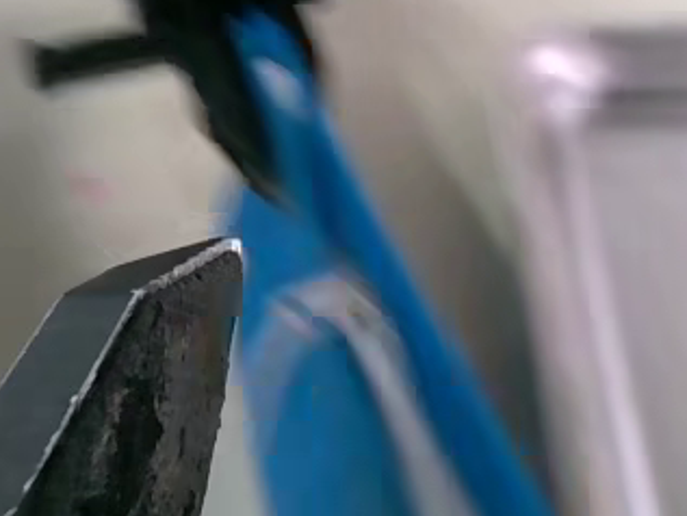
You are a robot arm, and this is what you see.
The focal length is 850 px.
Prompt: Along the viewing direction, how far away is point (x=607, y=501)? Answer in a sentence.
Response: Its depth is about 19.8 cm.

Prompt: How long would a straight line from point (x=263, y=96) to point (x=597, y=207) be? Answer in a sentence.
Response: They're about 12.4 cm apart.

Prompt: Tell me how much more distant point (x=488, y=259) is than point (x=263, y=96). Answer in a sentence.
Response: The gap is 4.6 cm.

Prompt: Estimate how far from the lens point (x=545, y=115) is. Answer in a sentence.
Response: Point (x=545, y=115) sits about 30.1 cm away.

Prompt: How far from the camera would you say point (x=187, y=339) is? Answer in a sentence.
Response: Point (x=187, y=339) sits about 8.6 cm away.

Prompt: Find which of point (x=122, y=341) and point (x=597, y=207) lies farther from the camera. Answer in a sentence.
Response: The farther one is point (x=597, y=207).

